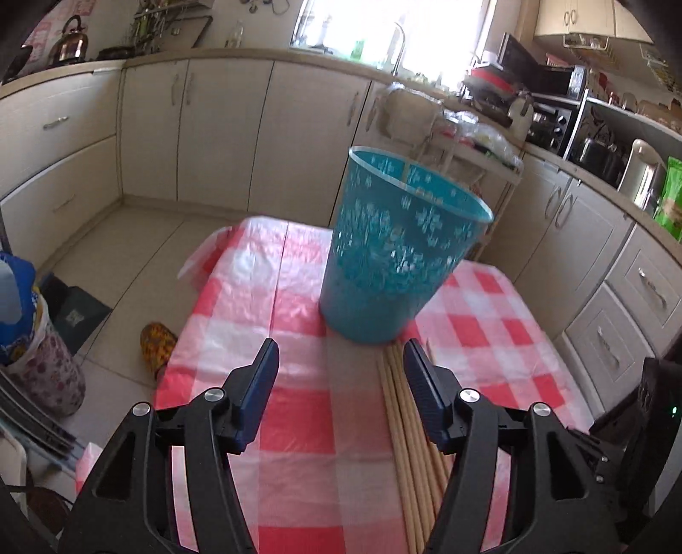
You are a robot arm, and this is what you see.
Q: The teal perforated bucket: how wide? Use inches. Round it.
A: 4
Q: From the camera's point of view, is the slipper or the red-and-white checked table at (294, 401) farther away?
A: slipper
